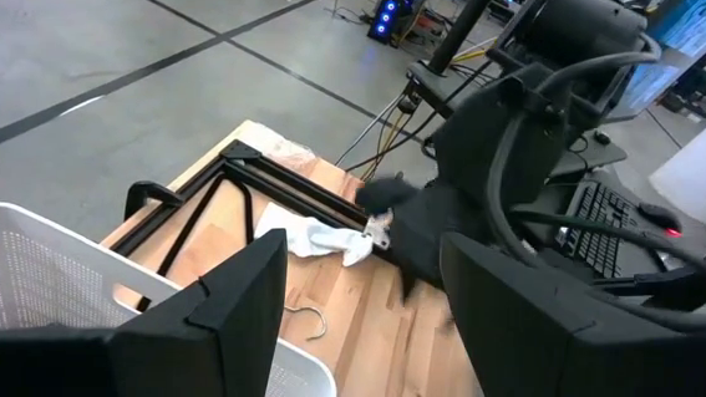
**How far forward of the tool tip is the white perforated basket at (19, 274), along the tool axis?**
roughly 0.241 m

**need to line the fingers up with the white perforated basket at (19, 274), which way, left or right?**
left

